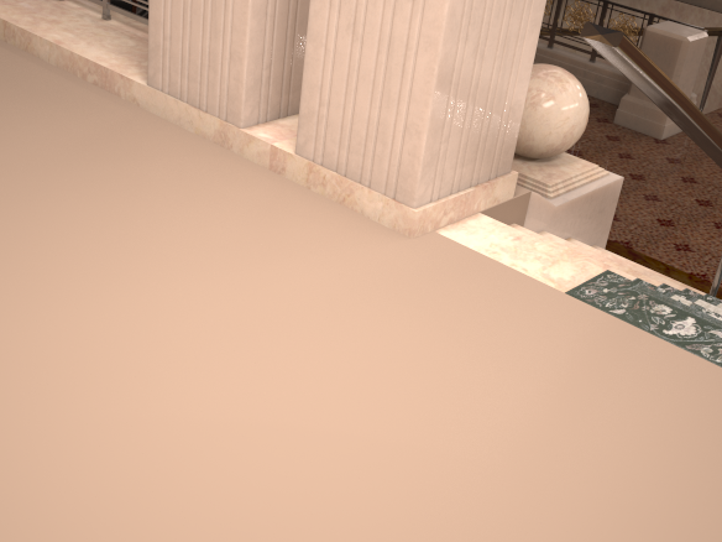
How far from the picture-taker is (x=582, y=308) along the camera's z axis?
4.22 metres

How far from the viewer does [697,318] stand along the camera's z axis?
4.26m

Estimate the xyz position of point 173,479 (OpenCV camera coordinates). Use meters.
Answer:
(-0.53, 0.59, 3.02)

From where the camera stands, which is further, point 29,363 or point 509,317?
point 509,317

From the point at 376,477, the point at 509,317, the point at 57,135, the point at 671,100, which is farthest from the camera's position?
the point at 57,135

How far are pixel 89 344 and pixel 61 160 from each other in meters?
1.56

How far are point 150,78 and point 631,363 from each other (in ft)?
9.36

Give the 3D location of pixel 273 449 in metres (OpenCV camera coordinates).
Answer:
(-0.26, 0.53, 3.19)

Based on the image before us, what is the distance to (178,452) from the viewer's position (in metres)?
3.13

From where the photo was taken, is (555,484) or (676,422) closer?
(555,484)

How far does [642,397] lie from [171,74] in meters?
2.85

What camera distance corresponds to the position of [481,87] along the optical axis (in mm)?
4565

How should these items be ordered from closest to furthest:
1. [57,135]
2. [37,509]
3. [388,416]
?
[37,509] < [388,416] < [57,135]

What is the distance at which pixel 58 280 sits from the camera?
392 centimetres

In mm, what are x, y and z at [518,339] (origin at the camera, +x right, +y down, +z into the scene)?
(567, 250, 3952)

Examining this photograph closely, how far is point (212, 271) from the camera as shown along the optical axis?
4.12 meters

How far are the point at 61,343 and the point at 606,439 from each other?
1796 mm

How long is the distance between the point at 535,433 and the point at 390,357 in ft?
1.91

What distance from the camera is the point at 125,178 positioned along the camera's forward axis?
15.7 ft

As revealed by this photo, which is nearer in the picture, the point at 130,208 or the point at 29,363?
the point at 29,363

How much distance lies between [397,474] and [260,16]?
2.53 meters

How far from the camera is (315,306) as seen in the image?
13.1ft

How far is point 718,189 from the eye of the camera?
8197 millimetres
